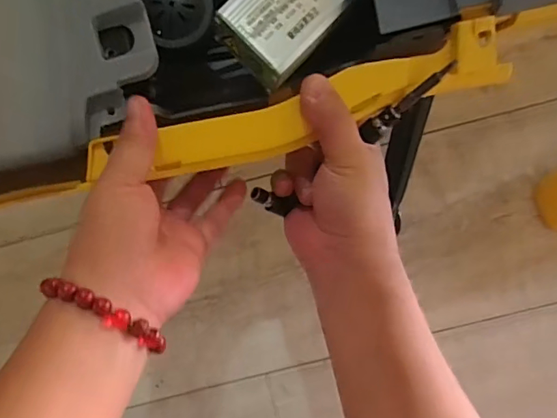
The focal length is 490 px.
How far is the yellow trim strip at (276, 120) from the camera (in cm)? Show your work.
Endpoints: (88, 178), (497, 48)
Physical span ≈ 26.0 cm
Span in pixels = √((497 - 88)² + (178 - 48)²) = 429 px
Depth = focal length · physical span / span in pixels = 490 · 26.0 / 429 = 29.7 cm
